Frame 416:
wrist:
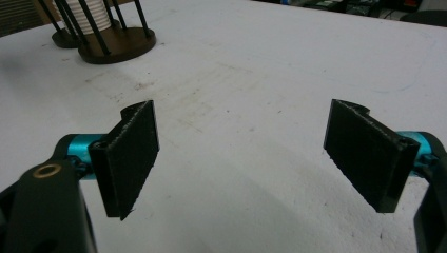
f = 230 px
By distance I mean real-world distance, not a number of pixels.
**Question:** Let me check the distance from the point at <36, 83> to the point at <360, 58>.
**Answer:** approx. 37.8 centimetres

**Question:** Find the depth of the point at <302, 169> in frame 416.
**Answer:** approx. 14.9 centimetres

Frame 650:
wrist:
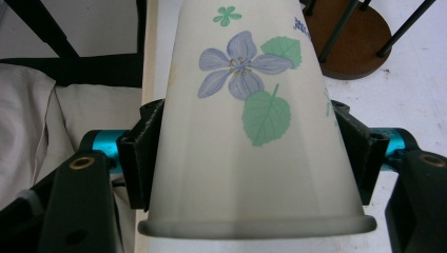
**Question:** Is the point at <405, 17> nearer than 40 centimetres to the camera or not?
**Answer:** yes

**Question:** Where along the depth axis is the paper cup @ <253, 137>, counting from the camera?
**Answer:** approx. 7.0 centimetres

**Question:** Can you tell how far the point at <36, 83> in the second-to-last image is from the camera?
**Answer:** approx. 27.1 centimetres

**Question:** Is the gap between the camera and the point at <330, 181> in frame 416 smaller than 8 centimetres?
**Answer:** no

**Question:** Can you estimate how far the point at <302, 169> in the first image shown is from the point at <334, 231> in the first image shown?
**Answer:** approx. 4.1 centimetres

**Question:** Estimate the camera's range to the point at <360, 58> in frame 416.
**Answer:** approx. 25.4 centimetres

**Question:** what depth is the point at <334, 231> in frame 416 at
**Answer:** approx. 11.9 centimetres

